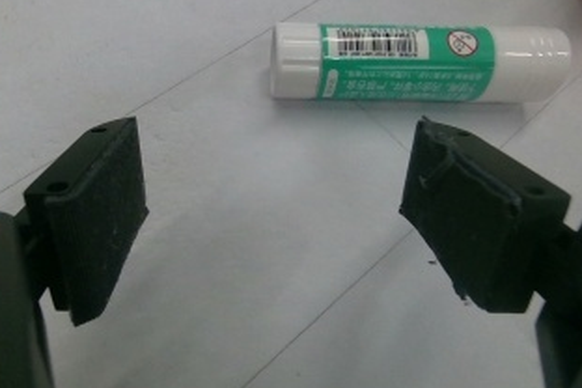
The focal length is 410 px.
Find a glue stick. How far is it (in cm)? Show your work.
Position in the image: (388, 62)
Opposite edges: (271, 60), (567, 65)
Span in pixels = sqrt((567 - 271)^2 + (65 - 60)^2) = 296 px
Actual span ≈ 9.7 cm
Depth = focal length * actual span / span in pixels = 410 * 9.7 / 296 = 13.4 cm
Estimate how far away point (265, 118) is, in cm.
14.5
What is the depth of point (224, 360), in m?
0.113
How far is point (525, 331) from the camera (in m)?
0.119
